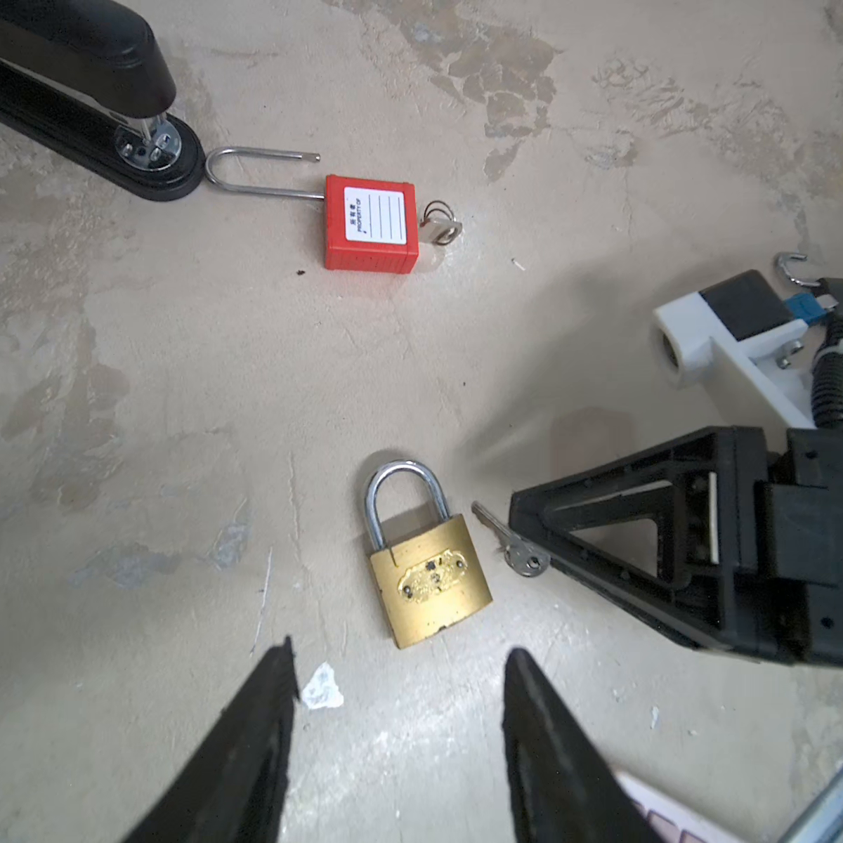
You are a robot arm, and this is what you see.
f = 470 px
> If this photo were rotated 180 degrees, which would then sit nearer the bottom edge, the black stapler or the brass padlock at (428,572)?
The black stapler
> Camera's-eye view: which sideways move, right or left, would carry the gripper clear of the black stapler?
Right
> Scanning the picture left to right like English text, which would you reach first, the brass padlock or the black stapler?
The black stapler
